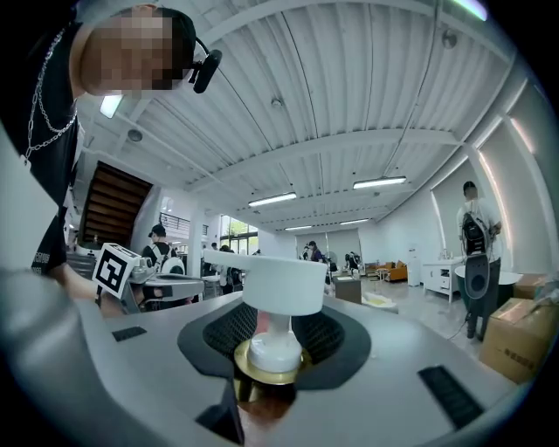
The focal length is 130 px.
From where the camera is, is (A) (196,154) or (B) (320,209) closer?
(A) (196,154)

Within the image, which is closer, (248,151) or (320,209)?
(248,151)

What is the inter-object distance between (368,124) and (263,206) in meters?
3.256

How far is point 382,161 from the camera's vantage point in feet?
6.639

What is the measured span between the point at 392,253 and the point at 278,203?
15.222ft

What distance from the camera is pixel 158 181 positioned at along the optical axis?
1.867m

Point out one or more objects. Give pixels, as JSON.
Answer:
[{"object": "bottle", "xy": [278, 307]}]

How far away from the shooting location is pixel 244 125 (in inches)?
57.60

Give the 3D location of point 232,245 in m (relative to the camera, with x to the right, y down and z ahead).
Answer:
(-1.793, 0.743, 5.230)

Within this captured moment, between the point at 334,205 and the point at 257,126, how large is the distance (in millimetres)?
3467

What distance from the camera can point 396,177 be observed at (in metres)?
2.037

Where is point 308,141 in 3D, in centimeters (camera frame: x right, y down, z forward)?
(47.5, -127.3, 173.5)

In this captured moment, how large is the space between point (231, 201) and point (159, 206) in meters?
1.907

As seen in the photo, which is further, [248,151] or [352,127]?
[248,151]

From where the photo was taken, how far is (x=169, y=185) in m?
2.130

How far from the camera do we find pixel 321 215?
192.08 inches

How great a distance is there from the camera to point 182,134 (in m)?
1.391

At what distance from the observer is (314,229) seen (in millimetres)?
5200
